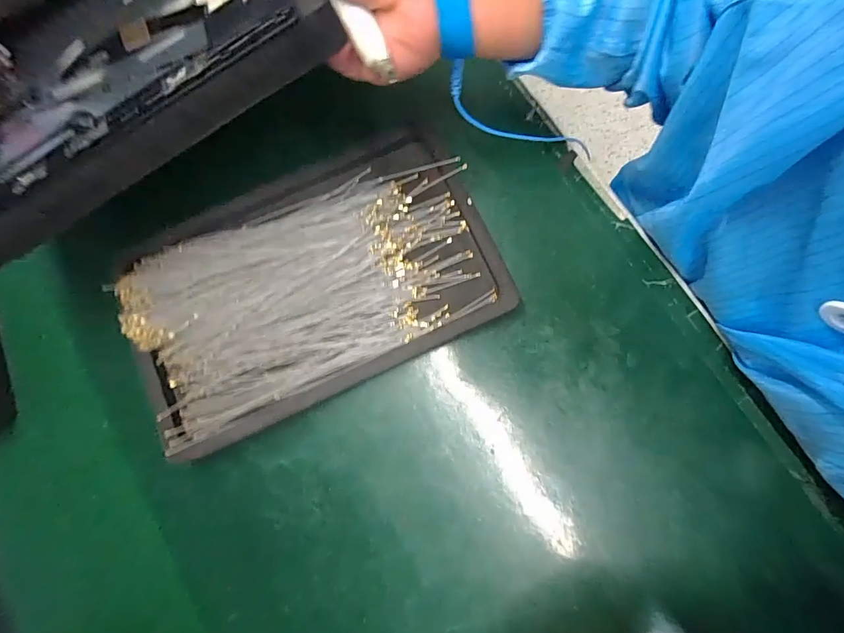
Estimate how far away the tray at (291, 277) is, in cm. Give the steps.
Endpoints: (141, 369), (481, 216)
True size ≈ 25.9 cm
Size in pixels = √((481 − 141)² + (369 − 216)²) = 373 px
Focal length ≈ 420 px
Distance from the camera = focal length × true size / size in pixels = 420 × 25.9 / 373 = 29.2 cm
